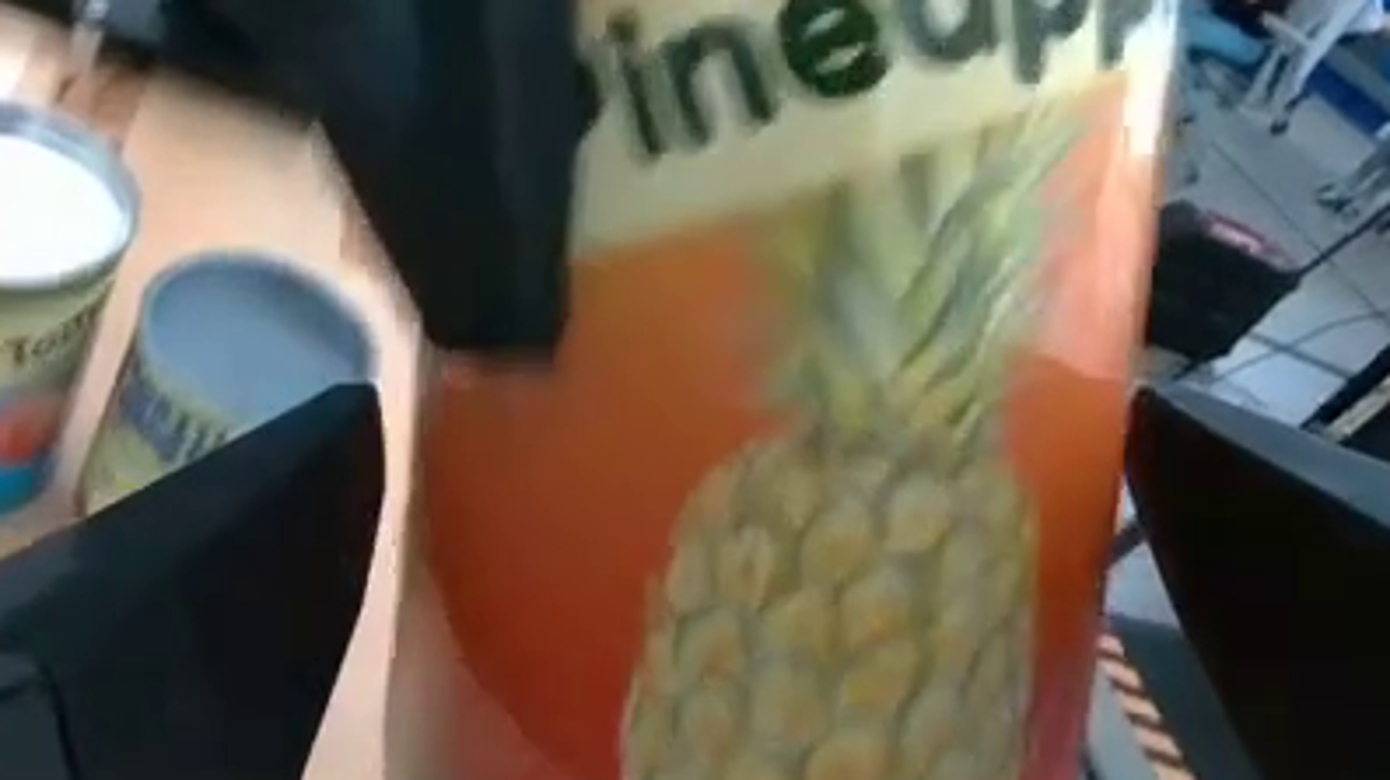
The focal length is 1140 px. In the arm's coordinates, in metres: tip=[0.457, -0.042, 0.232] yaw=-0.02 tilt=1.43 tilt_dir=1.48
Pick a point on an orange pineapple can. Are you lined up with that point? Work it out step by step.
Orange pineapple can: pixel (852, 295)
Spot straight below the gripper: (777, 425)
Offset right in the image ~ -0.012 m, ignoring height (the point only appears right of the landing spot because of the viewpoint)
Offset up in the image ~ -0.020 m, ignoring height (the point only appears above the landing spot because of the viewpoint)
Image right, in the arm's axes = (cos(yaw), sin(yaw)) = (cos(-0.02), sin(-0.02)) = (1.000, -0.020)
Image up, in the arm's axes = (-sin(yaw), cos(yaw)) = (0.020, 1.000)
Move = offset right * image right + offset up * image up = -0.012 * (1.000, -0.020) + (-0.020) * (0.020, 1.000) = (-0.012, -0.020) m
New position = tip + move = (0.457, -0.042) + (-0.012, -0.020) = (0.445, -0.062) m
Distance to move = sqrt((-0.012)**2 + (-0.020)**2) = 0.023 m
Lined up (within 0.02 m)? 0.023 >= 0.02, so no
